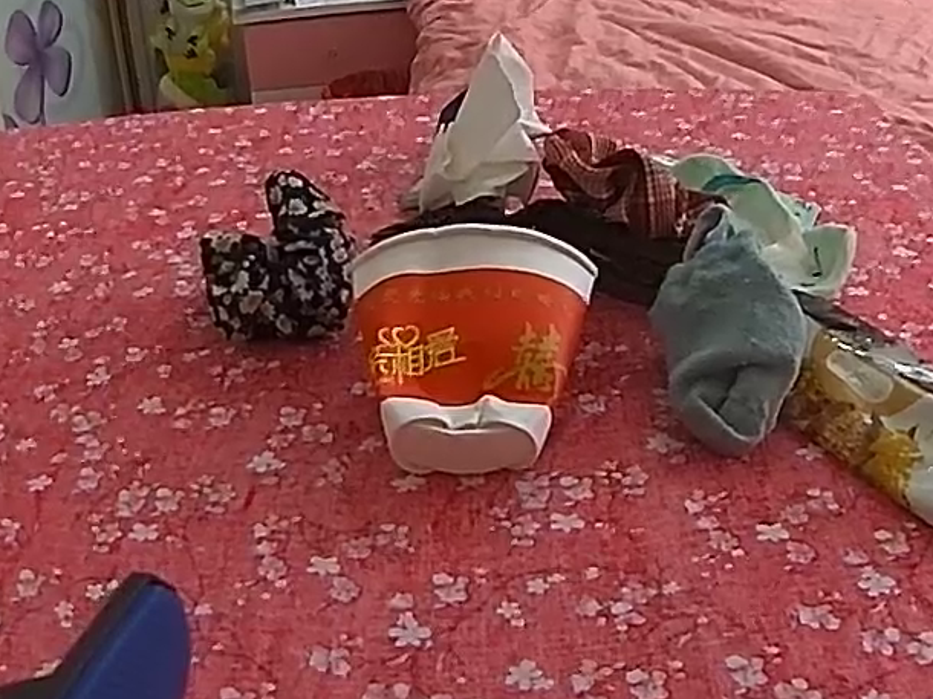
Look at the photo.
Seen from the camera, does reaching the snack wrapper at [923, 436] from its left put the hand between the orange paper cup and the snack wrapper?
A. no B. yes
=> B
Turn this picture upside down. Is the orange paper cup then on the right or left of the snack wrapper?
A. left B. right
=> B
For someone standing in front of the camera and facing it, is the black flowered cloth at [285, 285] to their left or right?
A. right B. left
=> A
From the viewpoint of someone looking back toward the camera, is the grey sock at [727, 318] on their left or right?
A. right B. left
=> B
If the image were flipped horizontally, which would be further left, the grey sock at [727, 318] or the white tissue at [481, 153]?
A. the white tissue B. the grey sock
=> B
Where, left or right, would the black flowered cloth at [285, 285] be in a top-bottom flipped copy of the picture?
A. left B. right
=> A
